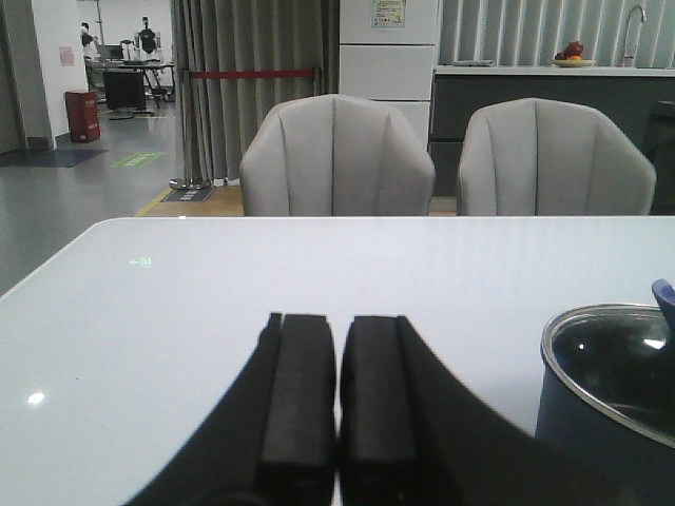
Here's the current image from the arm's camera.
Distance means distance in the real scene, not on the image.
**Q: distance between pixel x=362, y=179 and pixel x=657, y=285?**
Around 1036 mm.

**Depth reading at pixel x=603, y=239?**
Around 805 mm.

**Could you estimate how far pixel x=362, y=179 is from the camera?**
Around 1329 mm.

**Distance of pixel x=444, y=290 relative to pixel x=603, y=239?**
Around 338 mm.

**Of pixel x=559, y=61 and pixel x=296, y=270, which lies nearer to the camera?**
Pixel x=296, y=270.

